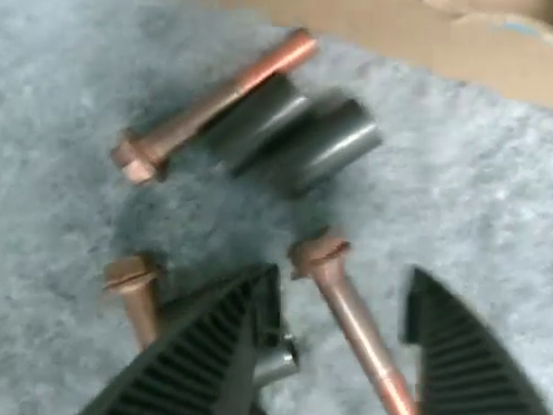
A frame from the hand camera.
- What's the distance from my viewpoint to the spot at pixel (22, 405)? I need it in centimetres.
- Maybe 17.9cm.
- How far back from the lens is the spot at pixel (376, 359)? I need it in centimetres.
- Approximately 15.3cm.
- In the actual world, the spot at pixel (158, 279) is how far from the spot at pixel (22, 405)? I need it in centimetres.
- I get 6.3cm.
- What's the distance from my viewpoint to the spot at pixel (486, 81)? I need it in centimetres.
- Maybe 15.5cm.
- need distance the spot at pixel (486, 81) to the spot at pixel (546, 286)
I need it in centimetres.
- approx 6.7cm
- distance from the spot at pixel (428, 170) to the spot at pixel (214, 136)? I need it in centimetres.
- The distance is about 7.0cm.
